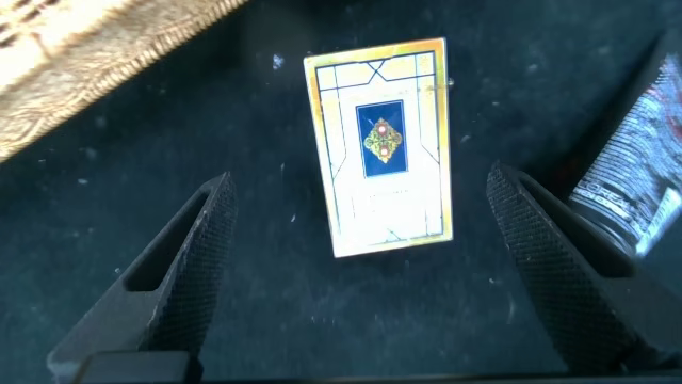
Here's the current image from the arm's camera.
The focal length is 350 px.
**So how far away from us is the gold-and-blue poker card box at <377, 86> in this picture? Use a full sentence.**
In this image, the depth of the gold-and-blue poker card box at <377, 86> is roughly 150 millimetres.

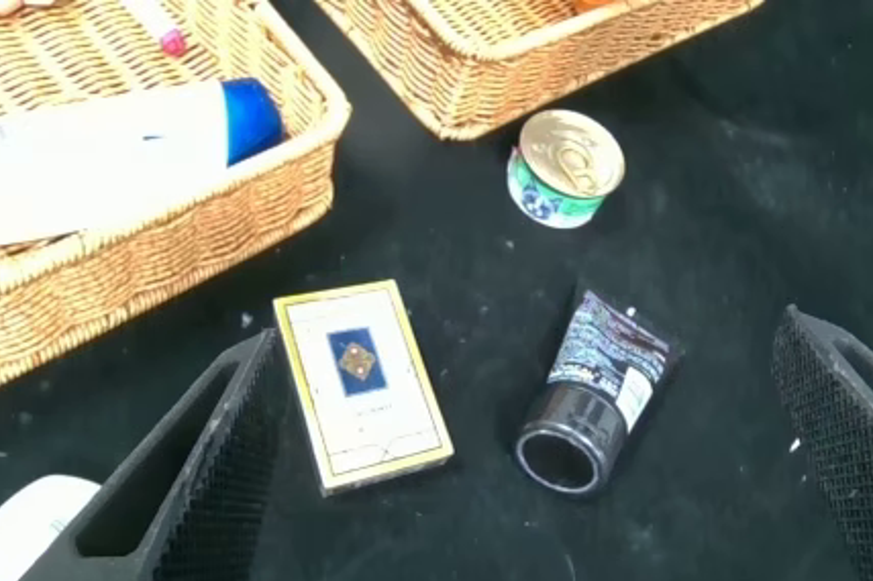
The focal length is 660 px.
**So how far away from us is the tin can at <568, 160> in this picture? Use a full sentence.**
In this image, the depth of the tin can at <568, 160> is roughly 379 millimetres.

